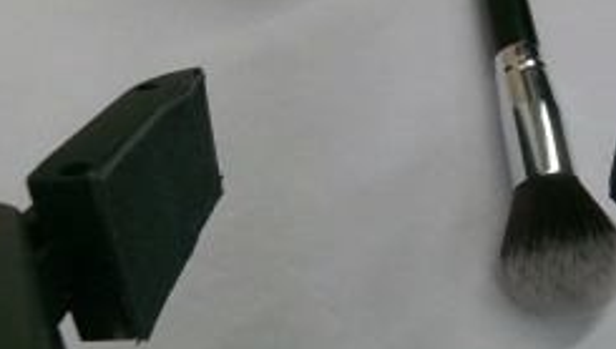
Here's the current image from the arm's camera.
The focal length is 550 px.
Guess how far the surface at (x=308, y=76) is from the lens. Give it in mm. Just the number.
192
Using depth, how far is the surface at (x=308, y=76) from the surface at (x=323, y=322), in mm? Just the number.
85
Work out how far the surface at (x=227, y=79) is from the camera's viewpoint. Give it in mm. Just the number.
193
The surface at (x=227, y=79) is how far from the surface at (x=401, y=310), in mm? Just the number.
97
